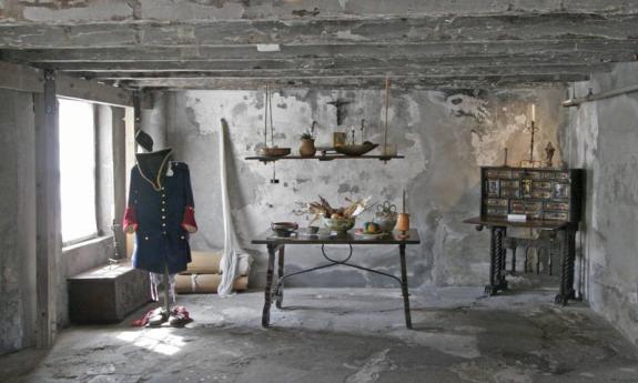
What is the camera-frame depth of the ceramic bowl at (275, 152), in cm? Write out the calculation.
Edges: (260, 151), (290, 152)
Real size across the view ≈ 29.0 cm
Size in the image = √((290 − 260)² + (152 − 151)²) = 30 px
Focal length ≈ 630 px
Distance from the camera = focal length × real size ÷ size in the image = 630 × 29.0 ÷ 30 = 609.0 cm
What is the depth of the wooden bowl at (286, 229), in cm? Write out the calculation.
Edges: (271, 228), (298, 228)
Real size across the view ≈ 25.6 cm
Size in the image = 298 − 271 = 27 px
Distance from the camera = focal length × real size ÷ size in the image = 630 × 25.6 ÷ 27 = 597.3 cm
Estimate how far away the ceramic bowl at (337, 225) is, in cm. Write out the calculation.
Edges: (323, 223), (355, 223)
Real size across the view ≈ 30.0 cm
Size in the image = 355 − 323 = 32 px
Distance from the camera = focal length × real size ÷ size in the image = 630 × 30.0 ÷ 32 = 590.6 cm
